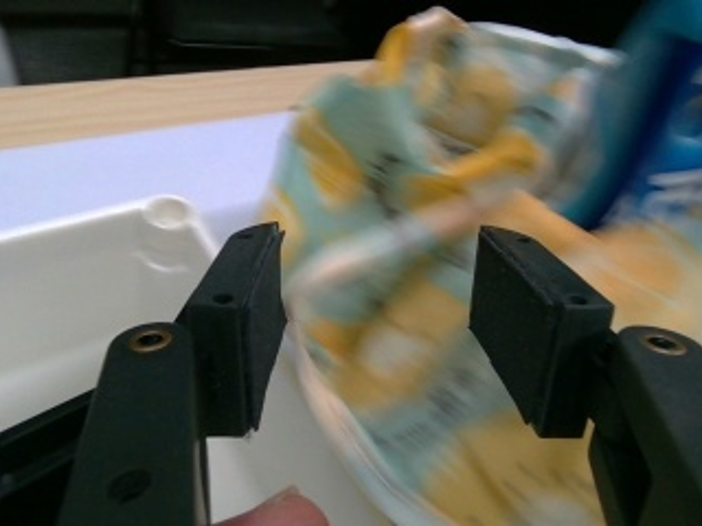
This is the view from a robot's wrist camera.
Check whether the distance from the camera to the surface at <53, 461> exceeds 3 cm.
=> yes
